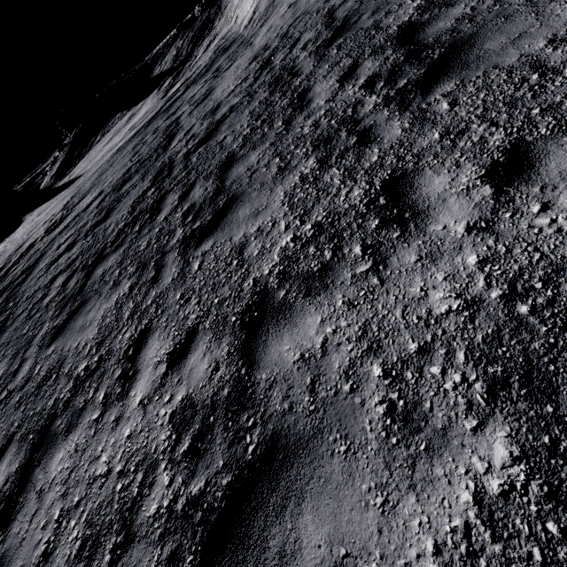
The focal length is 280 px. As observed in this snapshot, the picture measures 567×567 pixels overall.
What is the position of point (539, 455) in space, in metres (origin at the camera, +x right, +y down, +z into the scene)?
(1.45, 0.97, 1.60)

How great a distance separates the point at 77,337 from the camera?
215 inches

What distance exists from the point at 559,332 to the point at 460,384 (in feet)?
2.28

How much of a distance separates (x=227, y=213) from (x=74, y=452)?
4125mm

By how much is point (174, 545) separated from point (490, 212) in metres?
3.98

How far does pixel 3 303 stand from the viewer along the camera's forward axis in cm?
944

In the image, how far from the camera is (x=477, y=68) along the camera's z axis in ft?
12.1

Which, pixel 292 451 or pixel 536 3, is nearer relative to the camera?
pixel 292 451

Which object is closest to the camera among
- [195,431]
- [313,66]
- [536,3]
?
[195,431]

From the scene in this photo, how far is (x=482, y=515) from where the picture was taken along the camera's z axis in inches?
62.8

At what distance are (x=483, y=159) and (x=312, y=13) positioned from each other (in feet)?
30.8

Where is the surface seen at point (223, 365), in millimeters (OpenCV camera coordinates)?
(-671, 920, 3182)

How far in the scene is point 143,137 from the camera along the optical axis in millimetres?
13062

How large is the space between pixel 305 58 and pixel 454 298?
7.61 metres

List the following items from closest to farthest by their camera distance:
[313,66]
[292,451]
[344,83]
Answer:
1. [292,451]
2. [344,83]
3. [313,66]

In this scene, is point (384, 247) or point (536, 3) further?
point (536, 3)

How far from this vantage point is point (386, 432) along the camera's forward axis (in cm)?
204

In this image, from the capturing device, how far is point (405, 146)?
3.59m

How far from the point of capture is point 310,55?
7035mm

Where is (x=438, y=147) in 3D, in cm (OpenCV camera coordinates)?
(180, -158, 329)

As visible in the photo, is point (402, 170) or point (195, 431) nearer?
point (195, 431)

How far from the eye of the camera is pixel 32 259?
10969 mm

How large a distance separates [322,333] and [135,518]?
2507 mm
